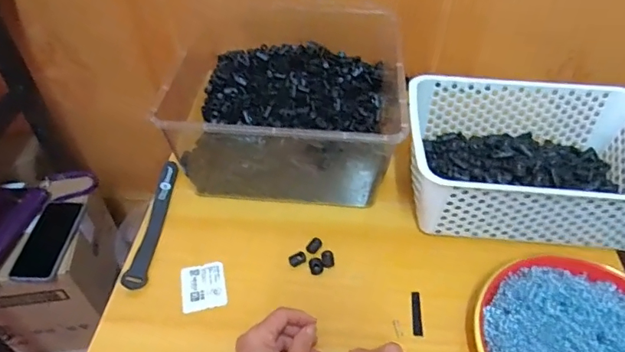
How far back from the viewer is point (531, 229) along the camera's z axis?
555 mm

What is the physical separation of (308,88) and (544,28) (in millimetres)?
413

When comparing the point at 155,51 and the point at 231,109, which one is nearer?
the point at 231,109

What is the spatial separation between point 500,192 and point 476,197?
1.00 inches

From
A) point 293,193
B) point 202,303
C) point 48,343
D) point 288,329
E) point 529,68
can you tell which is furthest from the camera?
point 48,343

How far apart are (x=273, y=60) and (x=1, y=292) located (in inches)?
24.25

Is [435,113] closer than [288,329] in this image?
No

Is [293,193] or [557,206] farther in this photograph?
[293,193]

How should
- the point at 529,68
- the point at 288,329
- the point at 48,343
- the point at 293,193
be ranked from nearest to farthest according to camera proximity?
1. the point at 288,329
2. the point at 293,193
3. the point at 529,68
4. the point at 48,343

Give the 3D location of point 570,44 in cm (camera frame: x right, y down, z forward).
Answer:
(43.5, -22.2, 78.5)

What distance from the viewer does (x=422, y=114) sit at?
0.67m

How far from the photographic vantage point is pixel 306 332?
463mm

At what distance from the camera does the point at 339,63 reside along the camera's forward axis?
73.9 cm

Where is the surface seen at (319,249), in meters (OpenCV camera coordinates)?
(0.008, 0.090, 0.574)

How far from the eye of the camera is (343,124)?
693 mm

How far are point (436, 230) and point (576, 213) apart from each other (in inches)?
6.10

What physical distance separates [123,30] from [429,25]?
623mm

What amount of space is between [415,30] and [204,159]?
1.393 ft

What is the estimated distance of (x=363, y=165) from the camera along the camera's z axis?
66.9cm

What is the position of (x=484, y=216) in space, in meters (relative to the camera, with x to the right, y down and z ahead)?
(0.203, 0.048, 0.548)

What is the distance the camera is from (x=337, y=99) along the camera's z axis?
710 mm

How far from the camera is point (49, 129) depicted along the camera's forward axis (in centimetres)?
97.2

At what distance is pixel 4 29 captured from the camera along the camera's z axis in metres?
0.76
